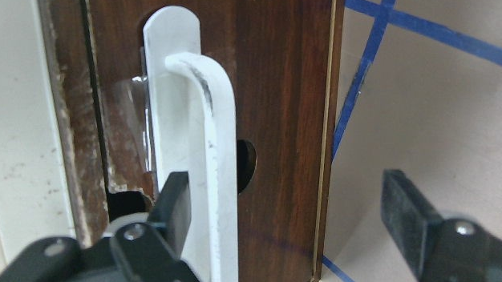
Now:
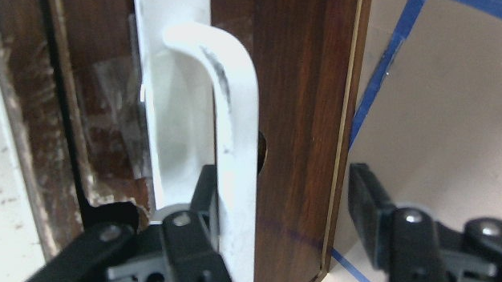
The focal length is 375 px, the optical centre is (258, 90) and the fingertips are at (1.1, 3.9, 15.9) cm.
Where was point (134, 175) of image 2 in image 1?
[142, 170]
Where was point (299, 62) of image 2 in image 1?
[281, 84]
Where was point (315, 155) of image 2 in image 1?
[301, 165]
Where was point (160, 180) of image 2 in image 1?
[163, 175]
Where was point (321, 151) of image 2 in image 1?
[306, 161]
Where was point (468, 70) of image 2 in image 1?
[424, 87]
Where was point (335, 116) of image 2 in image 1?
[317, 130]
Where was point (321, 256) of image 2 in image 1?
[312, 263]
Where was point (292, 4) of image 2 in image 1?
[272, 36]
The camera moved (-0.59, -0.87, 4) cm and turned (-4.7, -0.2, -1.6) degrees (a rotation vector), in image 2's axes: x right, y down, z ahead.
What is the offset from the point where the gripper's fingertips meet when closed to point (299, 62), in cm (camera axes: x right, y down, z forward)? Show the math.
In image 1: (281, 84)
Lens distortion: small
Without the rotation = (281, 84) rotated by (4.7, 0.2, 1.6) degrees = (283, 54)
Shift in x = 283 - 299 = -16 px
Pixels from centre = 283 - 258 = 25 px
Depth = (focal length * move right - pixels from centre * move ahead) / shift = (375 * (-0.59) - 25 * 4) / (-16) = (-221.25 - 100) / (-16) = -321.25 / (-16) = 20.1 cm
Right of the camera = (x - centre x) * depth / focal length = (299 - 258) * 20.1 / 375 = 2.2 cm
Down from the camera = (y - centre y) * depth / focal length = (62 - 90) * 20.1 / 375 = -1.5 cm
From the fingertips = (right, down, depth) - fingertips = (2.2, -1.5, 20.1) - (1.1, 3.9, 15.9) = (1.1, -5.4, 4.2) cm
Between the fingers? no
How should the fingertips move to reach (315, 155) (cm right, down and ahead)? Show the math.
In image 1: (301, 165)
Lens distortion: small
Without the rotation = (301, 165) rotated by (4.7, 0.2, 1.6) degrees = (300, 135)
Shift in y = 135 - 155 = -20 px
Pixels from centre = 135 - 90 = 45 px
Depth = (focal length * move down - pixels from centre * move ahead) / shift = (375 * (-0.87) - 45 * 4) / (-20) = (-326.25 - 180) / (-20) = -506.25 / (-20) = 25.3 cm
Right of the camera = (x - centre x) * depth / focal length = (315 - 258) * 25.3 / 375 = 3.8 cm
Down from the camera = (y - centre y) * depth / focal length = (155 - 90) * 25.3 / 375 = 4.4 cm
From the fingertips = (right, down, depth) - fingertips = (3.8, 4.4, 25.3) - (1.1, 3.9, 15.9) = (2.7, 0.5, 9.4) cm
Between the fingers? no
